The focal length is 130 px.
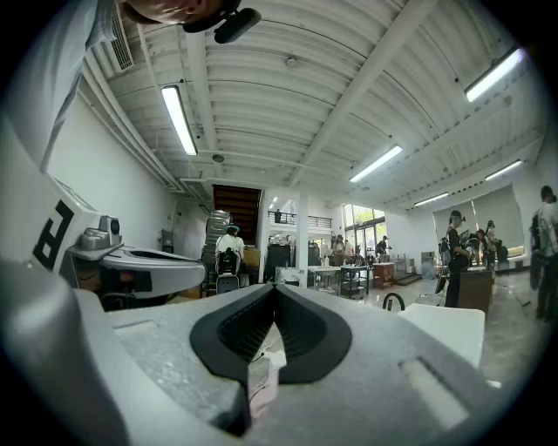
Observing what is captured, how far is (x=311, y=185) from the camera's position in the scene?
11.112 ft

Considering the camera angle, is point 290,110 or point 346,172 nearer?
point 290,110

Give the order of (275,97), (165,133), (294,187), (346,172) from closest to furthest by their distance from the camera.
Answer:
(275,97) → (165,133) → (346,172) → (294,187)

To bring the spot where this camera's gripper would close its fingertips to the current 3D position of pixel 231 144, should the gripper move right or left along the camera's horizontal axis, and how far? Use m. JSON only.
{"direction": "left", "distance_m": 0.780}

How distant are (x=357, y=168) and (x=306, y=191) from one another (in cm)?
134.4

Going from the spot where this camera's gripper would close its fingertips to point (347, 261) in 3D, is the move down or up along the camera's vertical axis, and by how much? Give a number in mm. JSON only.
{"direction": "down", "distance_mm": 1120}

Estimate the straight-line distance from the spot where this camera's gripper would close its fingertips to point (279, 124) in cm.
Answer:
215.2

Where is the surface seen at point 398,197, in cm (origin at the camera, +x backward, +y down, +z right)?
(-344.0, -76.0, 407.8)

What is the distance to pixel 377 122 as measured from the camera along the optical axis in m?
1.363

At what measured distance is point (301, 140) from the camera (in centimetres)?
197.8

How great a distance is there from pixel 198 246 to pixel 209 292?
8.890 feet

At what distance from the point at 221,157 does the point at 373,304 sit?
13.456 ft

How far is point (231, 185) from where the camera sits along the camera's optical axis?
3352 mm

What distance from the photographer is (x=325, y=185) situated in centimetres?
332.9

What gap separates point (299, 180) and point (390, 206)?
11.803ft

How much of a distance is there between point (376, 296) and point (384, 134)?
3.545 metres

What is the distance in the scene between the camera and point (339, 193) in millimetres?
3605

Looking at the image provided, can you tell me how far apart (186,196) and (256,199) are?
2594 mm

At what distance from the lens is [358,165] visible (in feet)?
7.795

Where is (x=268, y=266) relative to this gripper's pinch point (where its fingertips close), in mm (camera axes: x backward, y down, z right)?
(-2907, 1040, -157)

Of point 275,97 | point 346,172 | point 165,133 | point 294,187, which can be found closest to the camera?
point 275,97

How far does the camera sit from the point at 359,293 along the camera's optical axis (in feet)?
9.418

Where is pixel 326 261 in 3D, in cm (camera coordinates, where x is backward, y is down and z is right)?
(-310.0, 104.9, 126.9)

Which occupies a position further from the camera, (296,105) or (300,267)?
(300,267)

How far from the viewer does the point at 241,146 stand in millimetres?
2160

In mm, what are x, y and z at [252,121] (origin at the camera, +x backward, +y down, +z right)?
(-1642, -1436, -341)

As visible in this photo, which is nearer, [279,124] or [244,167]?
[279,124]
